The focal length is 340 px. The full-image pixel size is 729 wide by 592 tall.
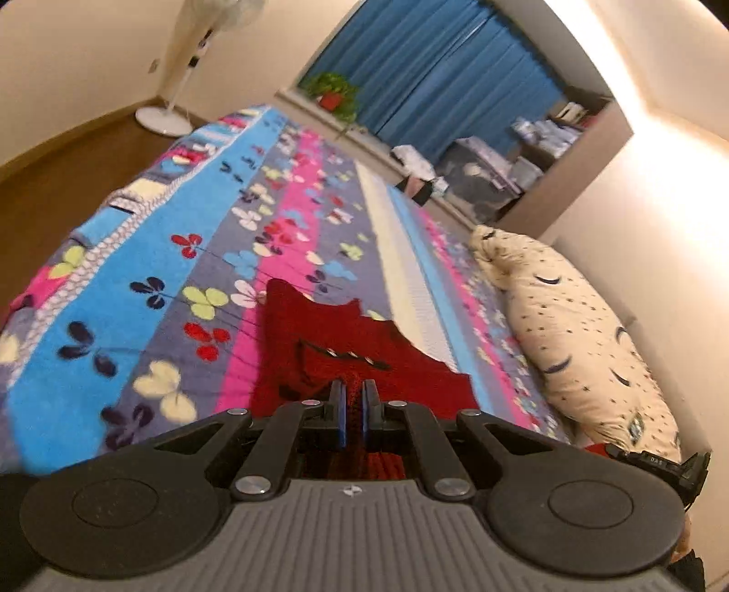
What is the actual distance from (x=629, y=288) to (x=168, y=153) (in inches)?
95.62

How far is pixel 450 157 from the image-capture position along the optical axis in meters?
2.56

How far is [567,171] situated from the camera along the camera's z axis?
215.1 cm

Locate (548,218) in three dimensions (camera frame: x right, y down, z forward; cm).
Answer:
(158.6, -70.8, 239.4)

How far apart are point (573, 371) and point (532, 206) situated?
1780 mm

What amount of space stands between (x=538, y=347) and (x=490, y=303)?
334mm

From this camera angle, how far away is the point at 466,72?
222.0cm

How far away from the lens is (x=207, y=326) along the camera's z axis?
0.41m

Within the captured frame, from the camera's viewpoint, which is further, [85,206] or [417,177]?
[417,177]

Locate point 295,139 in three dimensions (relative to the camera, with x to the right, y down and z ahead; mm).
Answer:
(-247, -681, 1263)

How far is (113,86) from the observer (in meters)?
1.08

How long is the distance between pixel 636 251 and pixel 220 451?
2562 mm

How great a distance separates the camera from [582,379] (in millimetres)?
999

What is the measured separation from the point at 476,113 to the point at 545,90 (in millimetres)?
791

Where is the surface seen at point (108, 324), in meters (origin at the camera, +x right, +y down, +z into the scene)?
(-0.275, 0.022, 0.304)

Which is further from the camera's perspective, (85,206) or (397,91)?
(397,91)

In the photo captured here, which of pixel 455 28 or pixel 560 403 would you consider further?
pixel 455 28

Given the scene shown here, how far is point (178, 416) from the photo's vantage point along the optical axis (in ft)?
0.98

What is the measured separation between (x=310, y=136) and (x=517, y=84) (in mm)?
2179

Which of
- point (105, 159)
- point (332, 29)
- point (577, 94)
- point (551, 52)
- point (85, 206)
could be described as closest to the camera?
point (85, 206)

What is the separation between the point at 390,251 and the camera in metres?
1.04

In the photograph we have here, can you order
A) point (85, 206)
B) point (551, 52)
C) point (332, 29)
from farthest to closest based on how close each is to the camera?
1. point (551, 52)
2. point (332, 29)
3. point (85, 206)

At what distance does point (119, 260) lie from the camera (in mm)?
364
